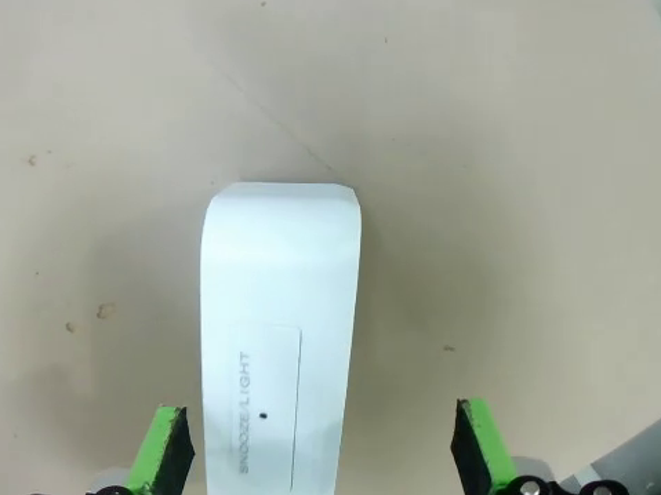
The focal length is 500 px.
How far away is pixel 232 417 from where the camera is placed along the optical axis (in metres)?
0.16

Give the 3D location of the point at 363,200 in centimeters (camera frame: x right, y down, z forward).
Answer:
(1.4, -2.0, 21.2)

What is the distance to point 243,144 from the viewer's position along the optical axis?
7.96 inches

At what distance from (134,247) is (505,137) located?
172 millimetres

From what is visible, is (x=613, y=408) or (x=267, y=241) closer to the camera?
(x=267, y=241)

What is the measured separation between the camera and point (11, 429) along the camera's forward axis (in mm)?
232

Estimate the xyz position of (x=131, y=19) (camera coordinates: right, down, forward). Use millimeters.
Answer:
(-83, -98, 185)

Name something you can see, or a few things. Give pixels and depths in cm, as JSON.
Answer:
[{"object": "alarm clock", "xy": [275, 350], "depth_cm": 15.0}]

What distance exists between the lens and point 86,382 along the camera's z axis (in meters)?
0.23

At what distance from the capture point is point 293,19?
0.627 ft

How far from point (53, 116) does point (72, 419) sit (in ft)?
0.52

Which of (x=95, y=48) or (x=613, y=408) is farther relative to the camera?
(x=613, y=408)

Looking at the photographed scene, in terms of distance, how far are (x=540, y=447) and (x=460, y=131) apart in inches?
7.14

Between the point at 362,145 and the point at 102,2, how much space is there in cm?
13.0

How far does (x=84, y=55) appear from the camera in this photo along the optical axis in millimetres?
187

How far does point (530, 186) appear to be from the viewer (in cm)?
21.6

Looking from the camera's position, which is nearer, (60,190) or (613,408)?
(60,190)

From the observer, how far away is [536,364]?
24.0 cm
